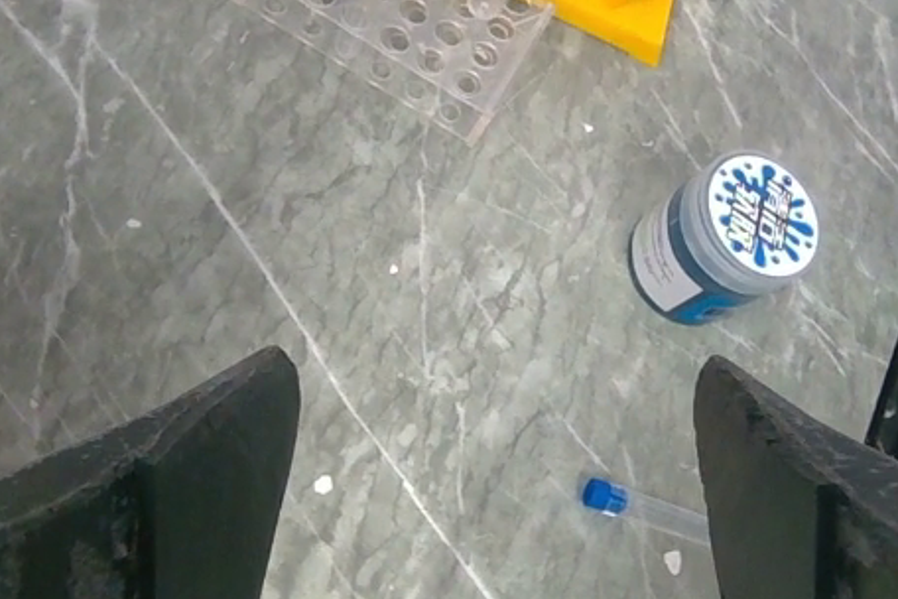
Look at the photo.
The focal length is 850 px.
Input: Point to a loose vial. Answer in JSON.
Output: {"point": [639, 505]}
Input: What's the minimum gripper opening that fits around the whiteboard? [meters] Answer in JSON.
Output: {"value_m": null}
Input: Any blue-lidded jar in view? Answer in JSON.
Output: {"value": true}
